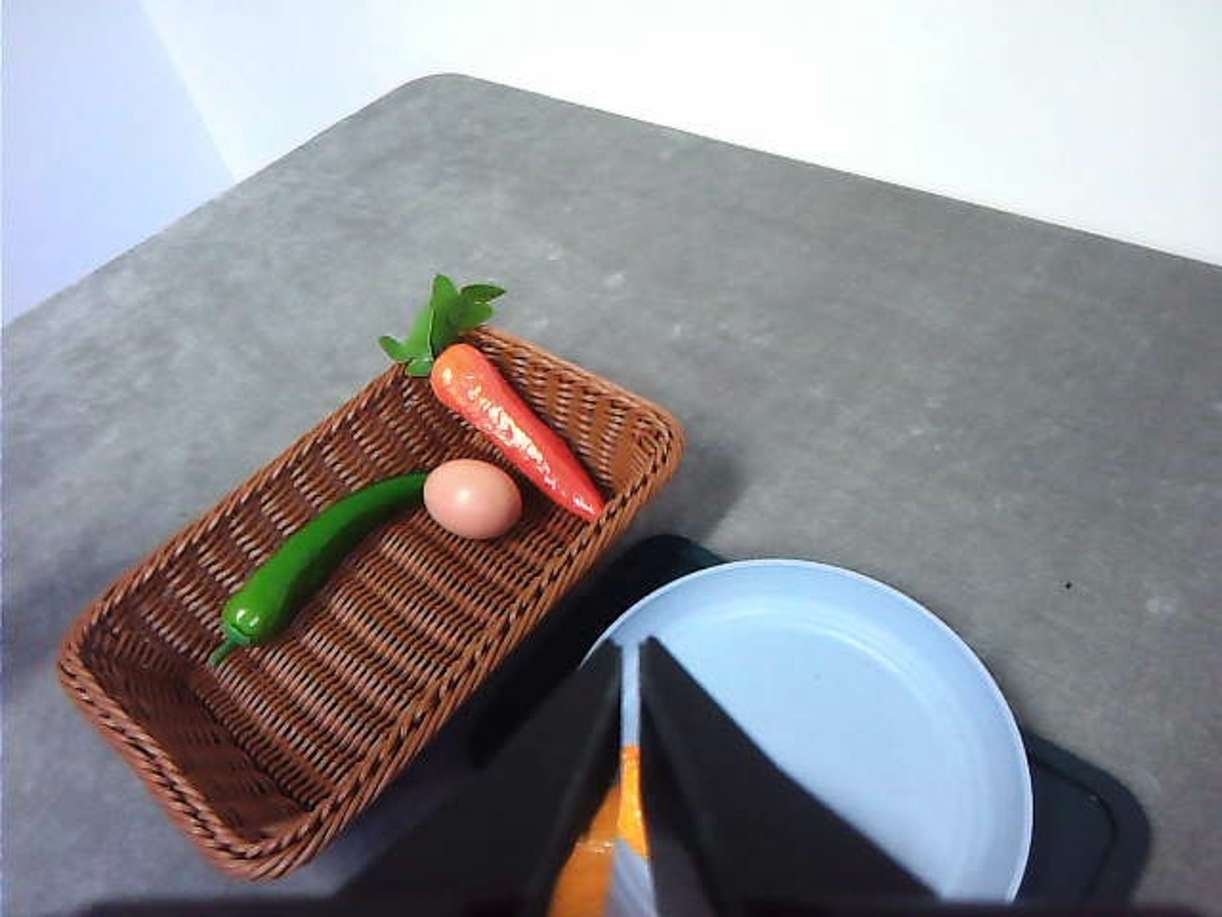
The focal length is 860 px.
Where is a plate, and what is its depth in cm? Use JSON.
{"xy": [820, 709], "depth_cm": 40.3}
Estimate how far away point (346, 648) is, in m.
0.458
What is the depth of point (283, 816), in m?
0.383
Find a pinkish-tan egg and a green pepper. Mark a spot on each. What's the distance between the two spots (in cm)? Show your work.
Pinkish-tan egg: at (472, 495), depth ≈ 46.7 cm
Green pepper: at (314, 554), depth ≈ 47.0 cm
Gap in the image plane ≈ 9.3 cm
Depth gap = 47.0 - 46.7 = 0.3 cm
Total distance = √(gap in the image plane² + depth gap²) = √(9.3² + 0.3²) = 9.3 cm
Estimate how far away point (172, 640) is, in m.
0.457
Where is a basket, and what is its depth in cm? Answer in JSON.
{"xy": [380, 690], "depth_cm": 44.0}
